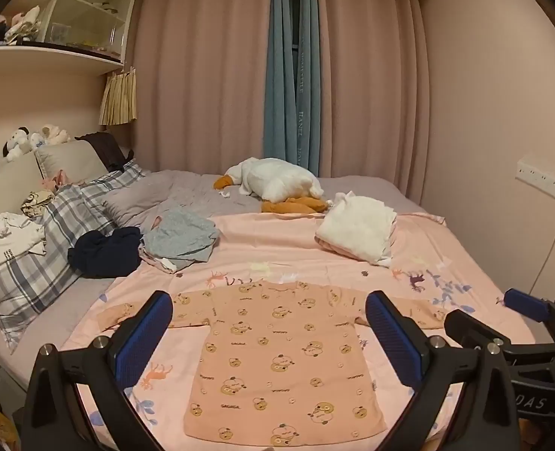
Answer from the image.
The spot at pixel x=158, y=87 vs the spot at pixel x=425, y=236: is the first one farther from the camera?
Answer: Yep
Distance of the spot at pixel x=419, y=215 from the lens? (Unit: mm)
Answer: 994mm
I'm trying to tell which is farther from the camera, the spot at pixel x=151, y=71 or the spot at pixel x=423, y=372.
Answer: The spot at pixel x=151, y=71
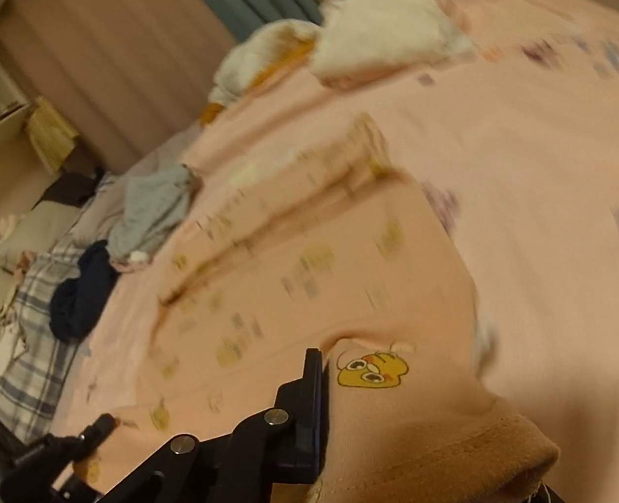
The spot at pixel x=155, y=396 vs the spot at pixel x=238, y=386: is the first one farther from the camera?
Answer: Yep
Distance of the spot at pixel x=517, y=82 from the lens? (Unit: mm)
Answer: 250mm
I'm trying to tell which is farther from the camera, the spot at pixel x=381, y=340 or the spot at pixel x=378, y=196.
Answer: The spot at pixel x=378, y=196
